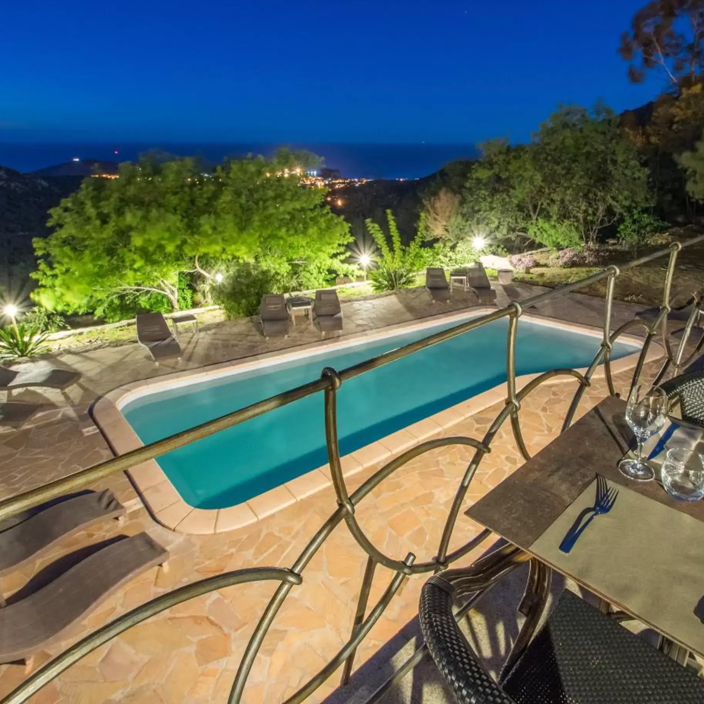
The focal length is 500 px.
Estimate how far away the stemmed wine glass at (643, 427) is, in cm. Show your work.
Opposite edges: (651, 388), (632, 479)
Real size ≈ 32.4 cm
Size in pixels = √((651 − 632)² + (479 − 388)²) = 93 px
Depth = focal length × real size ÷ size in pixels = 500 × 32.4 ÷ 93 = 174.2 cm
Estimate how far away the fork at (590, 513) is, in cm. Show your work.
Opposite edges: (606, 480), (565, 553)
Real size ≈ 25.1 cm
Size in pixels = √((606 − 565)² + (553 − 480)²) = 84 px
Depth = focal length × real size ÷ size in pixels = 500 × 25.1 ÷ 84 = 149.4 cm
